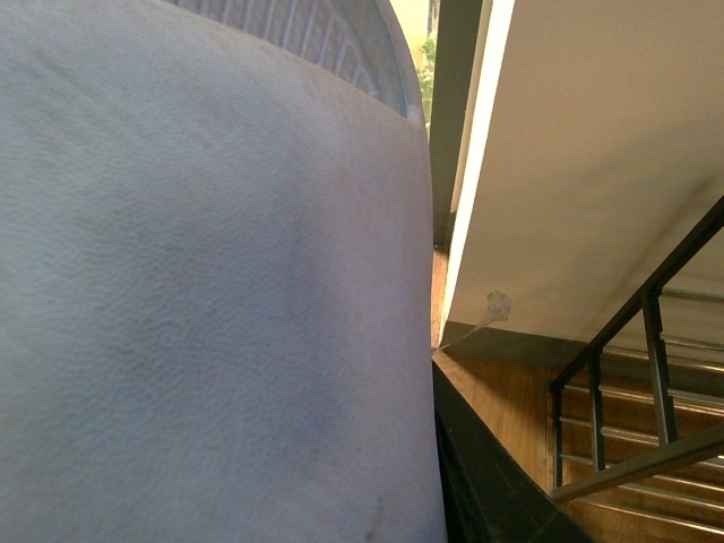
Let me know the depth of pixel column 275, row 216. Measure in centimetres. About 6.2 cm.
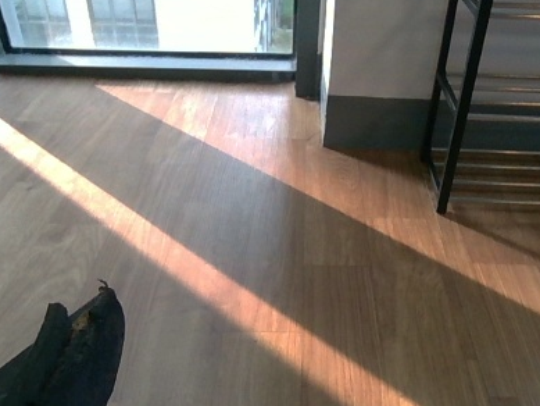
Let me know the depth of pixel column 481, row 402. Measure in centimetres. About 65.8 cm.
